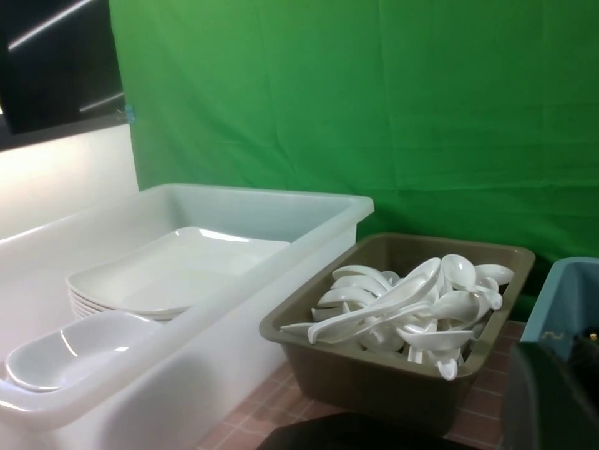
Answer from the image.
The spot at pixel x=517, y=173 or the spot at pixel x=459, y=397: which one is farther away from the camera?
The spot at pixel x=517, y=173 is further away.
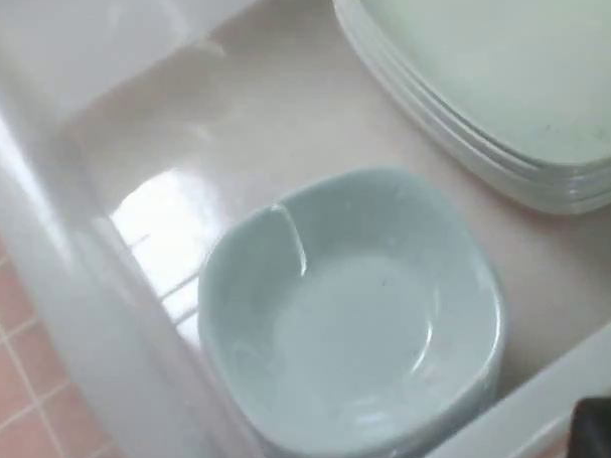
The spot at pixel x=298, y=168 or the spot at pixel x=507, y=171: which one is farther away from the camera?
The spot at pixel x=298, y=168 is further away.
